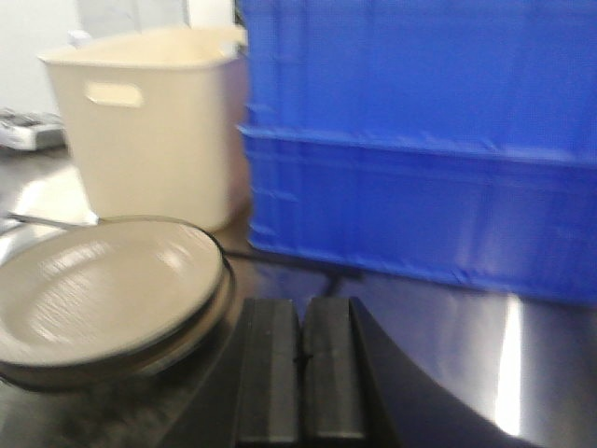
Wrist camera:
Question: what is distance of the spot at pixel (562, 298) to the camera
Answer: 20 inches.

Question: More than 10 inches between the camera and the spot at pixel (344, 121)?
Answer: Yes.

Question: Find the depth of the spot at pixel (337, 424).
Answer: 3 inches.

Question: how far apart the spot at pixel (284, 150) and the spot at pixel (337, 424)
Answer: 18 inches.

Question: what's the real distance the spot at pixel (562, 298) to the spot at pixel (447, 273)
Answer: 5 inches.

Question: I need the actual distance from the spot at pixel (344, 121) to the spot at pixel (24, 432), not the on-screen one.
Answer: 16 inches.

